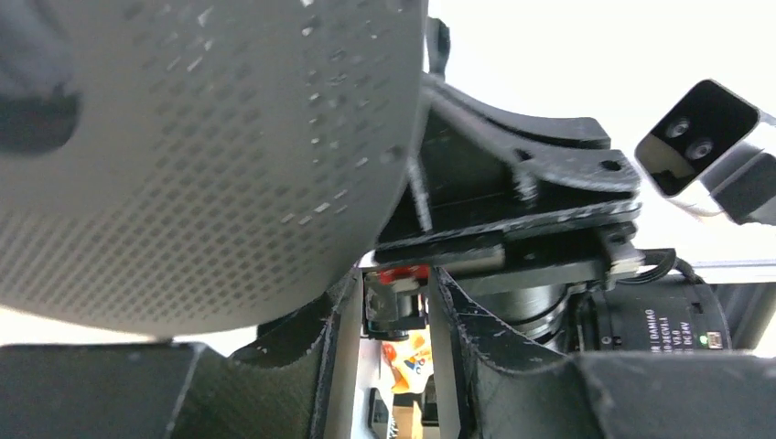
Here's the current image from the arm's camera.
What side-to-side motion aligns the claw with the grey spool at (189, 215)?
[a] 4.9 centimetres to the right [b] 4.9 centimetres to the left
[b] 4.9 centimetres to the left
